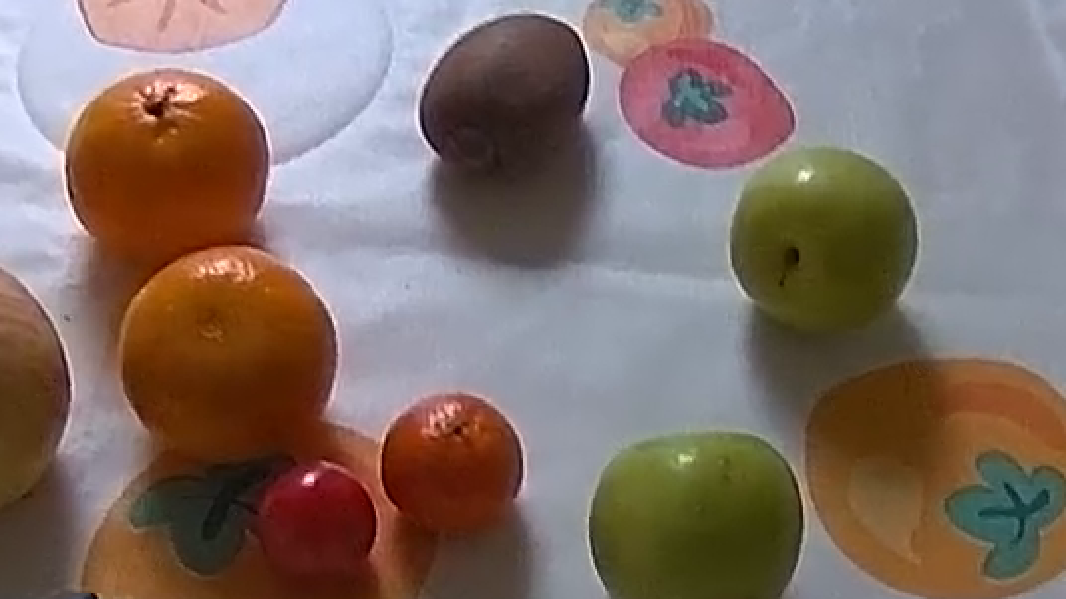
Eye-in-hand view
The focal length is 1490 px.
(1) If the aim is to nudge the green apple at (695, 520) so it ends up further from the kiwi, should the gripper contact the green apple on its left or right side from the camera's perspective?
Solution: left
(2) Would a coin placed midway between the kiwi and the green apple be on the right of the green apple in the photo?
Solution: no
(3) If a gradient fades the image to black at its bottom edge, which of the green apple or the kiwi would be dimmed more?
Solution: the green apple
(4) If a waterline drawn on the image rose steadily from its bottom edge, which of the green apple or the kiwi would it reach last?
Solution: the kiwi
